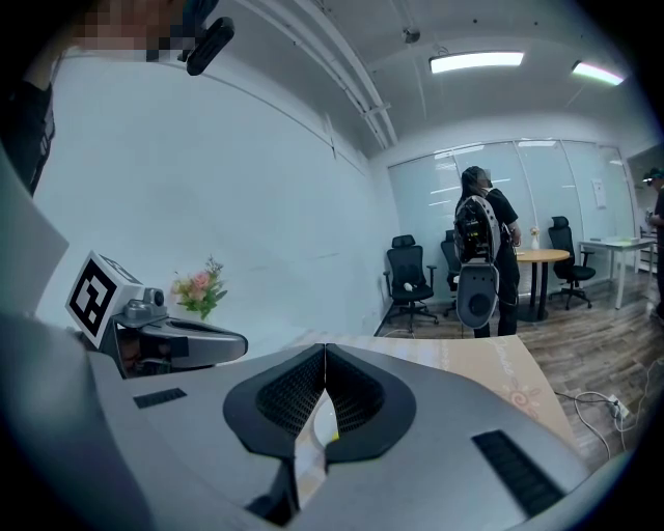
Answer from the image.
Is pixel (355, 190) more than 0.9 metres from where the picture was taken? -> Yep.
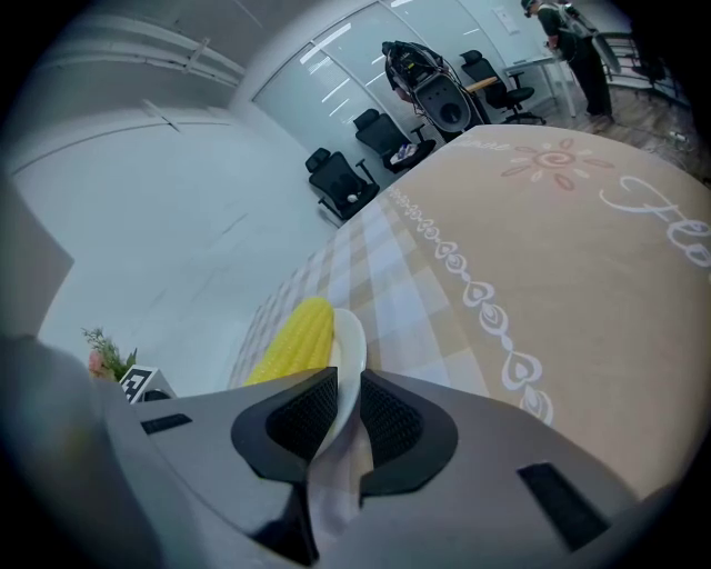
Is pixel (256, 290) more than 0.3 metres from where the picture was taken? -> Yep.
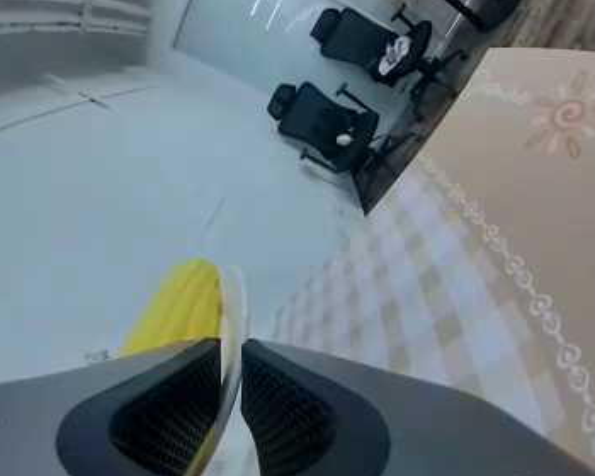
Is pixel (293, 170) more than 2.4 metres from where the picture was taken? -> Nope.
